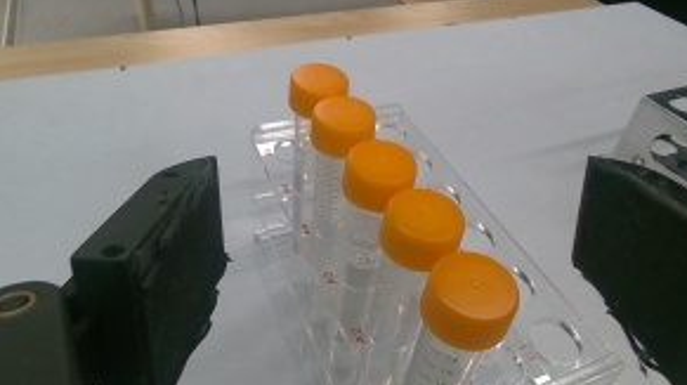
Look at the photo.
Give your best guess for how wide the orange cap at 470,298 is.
~1.9 cm
